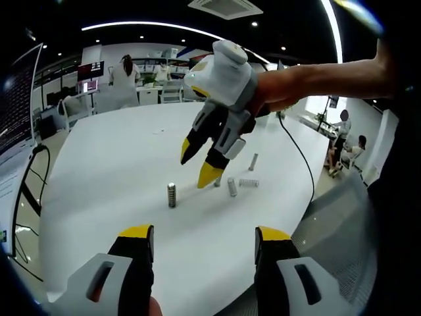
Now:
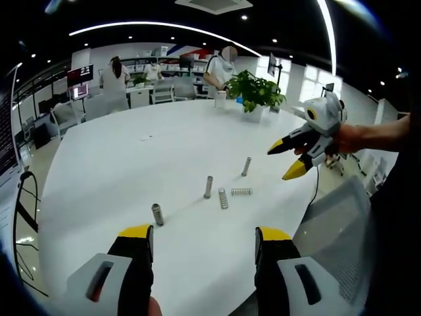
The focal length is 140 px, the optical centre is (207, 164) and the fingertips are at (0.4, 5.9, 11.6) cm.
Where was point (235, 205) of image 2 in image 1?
[243, 194]
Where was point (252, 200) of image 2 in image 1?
[259, 191]
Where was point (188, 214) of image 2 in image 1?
[198, 200]
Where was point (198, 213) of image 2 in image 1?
[207, 200]
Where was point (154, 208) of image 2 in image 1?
[170, 187]
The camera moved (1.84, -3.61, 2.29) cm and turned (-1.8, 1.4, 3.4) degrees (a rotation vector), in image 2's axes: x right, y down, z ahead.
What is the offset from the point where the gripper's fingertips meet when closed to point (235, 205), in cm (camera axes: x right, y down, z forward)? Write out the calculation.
Match in image 1: (243, 194)
Lens distortion: small
Corrected for the turn = (243, 194) rotated by (1.8, -1.4, -3.4) degrees = (241, 187)
Parallax in y = 187 - 205 = -18 px
Pixels from centre = 187 - 164 = 23 px
Depth = (focal length · move down - pixels from centre · move ahead) / parallax = (140 · (-3.61) - 23 · 2.29) / (-18) = (-505.4 - 52.67) / (-18) = -558.07 / (-18) = 31.0 cm
Right of the camera ≈ 6.5 cm
Down from the camera ≈ 9.6 cm
Offset = (right, down, depth) - fingertips = (6.5, 9.6, 31.0) - (0.4, 5.9, 11.6) = (6.1, 3.7, 19.4) cm
If I closed now, would that point be between the fingertips? no
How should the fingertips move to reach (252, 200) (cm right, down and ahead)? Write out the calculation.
Match in image 1: (259, 191)
Lens distortion: small
Corrected for the turn = (259, 191) rotated by (1.8, -1.4, -3.4) degrees = (256, 183)
Parallax in y = 183 - 200 = -17 px
Pixels from centre = 183 - 164 = 19 px
Depth = (focal length · move down - pixels from centre · move ahead) / parallax = (140 · (-3.61) - 19 · 2.29) / (-17) = (-505.4 - 43.51) / (-17) = -548.91 / (-17) = 32.3 cm
Right of the camera ≈ 11.2 cm
Down from the camera ≈ 8.9 cm
Offset = (right, down, depth) - fingertips = (11.2, 8.9, 32.3) - (0.4, 5.9, 11.6) = (10.8, 3.0, 20.7) cm
If I closed now, would that point be between the fingertips? no
